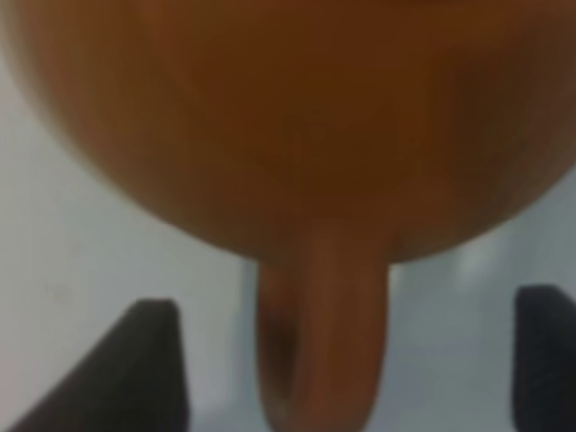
Q1. How much distance separates the camera from the teapot at (327, 19)? [centimeters]
A1. 8.5 centimetres, roughly.

Q2. What horizontal-and-vertical displacement aligns the gripper with the teapot at (327, 19)? [centimeters]
A2. Move 0.2 centimetres to the left and 5.0 centimetres up.

